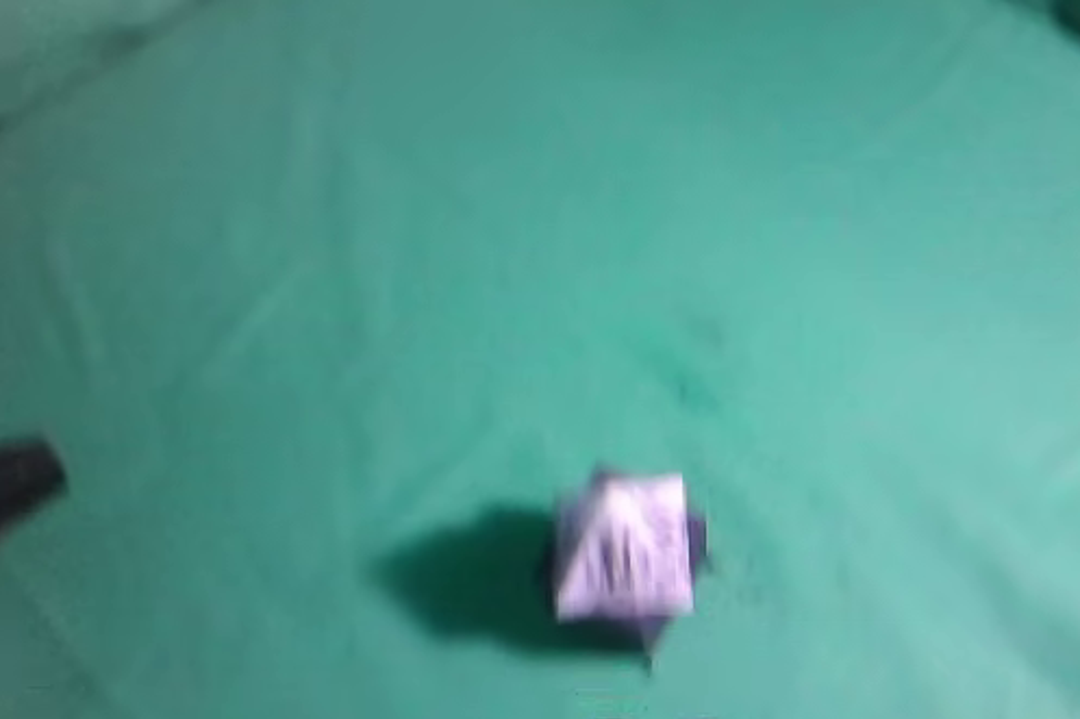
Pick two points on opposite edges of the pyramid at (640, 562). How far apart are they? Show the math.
True size: about 6.7 cm
Edge pixels: (550, 559), (700, 564)
Apparent size = sqrt((700 - 550)^2 + (564 - 559)^2) = 150 px
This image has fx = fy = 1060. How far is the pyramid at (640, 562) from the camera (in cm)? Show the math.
Distance from the camera = focal length * true size / apparent size = 1060 * 6.7 / 150 = 47.3 cm
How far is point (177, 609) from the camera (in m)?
0.547
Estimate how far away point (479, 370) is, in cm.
60.5
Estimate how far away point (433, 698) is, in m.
0.517
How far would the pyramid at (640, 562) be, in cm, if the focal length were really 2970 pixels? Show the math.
Distance from the camera = focal length * true size / apparent size = 2970 * 6.7 / 150 = 132.7 cm
